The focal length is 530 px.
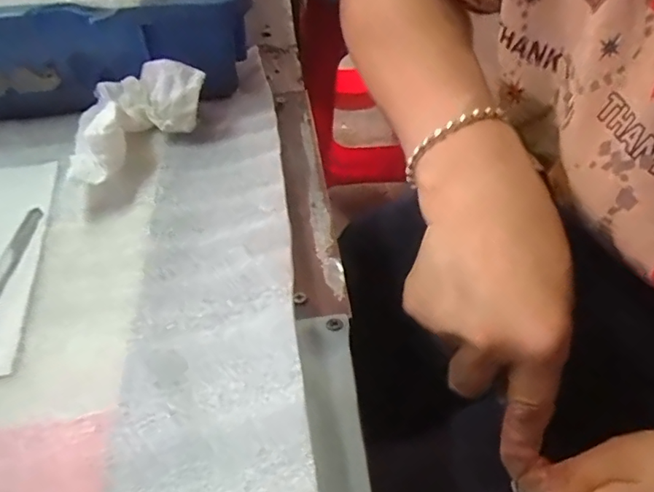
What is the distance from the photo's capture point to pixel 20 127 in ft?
1.20

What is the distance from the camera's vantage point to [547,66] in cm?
27.4

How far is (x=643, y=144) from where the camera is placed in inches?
8.56

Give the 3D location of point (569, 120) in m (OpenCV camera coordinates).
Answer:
(0.117, -0.061, 0.256)

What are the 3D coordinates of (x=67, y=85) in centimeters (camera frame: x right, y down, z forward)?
(-18.5, -11.4, 37.7)

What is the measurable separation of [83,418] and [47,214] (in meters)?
0.14

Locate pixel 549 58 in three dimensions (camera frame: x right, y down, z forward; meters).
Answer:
(0.113, -0.095, 0.271)

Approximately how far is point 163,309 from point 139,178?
0.339ft

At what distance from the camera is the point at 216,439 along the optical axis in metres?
0.19

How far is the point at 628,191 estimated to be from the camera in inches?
9.04

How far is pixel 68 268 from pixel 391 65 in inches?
8.61

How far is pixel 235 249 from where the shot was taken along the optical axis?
267 millimetres

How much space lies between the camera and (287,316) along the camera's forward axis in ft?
0.72

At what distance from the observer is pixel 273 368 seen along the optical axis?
0.674 feet

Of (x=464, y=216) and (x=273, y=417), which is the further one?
(x=464, y=216)

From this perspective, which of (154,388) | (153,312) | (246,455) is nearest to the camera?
(246,455)

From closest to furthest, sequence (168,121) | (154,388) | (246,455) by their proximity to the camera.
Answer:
(246,455), (154,388), (168,121)

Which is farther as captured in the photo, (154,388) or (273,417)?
(154,388)

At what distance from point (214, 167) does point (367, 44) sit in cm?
12.5

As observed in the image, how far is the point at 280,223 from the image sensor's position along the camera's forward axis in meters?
0.28

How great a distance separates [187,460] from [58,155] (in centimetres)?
23.4

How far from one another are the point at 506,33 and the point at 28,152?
296 millimetres

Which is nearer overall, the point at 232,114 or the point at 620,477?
the point at 620,477
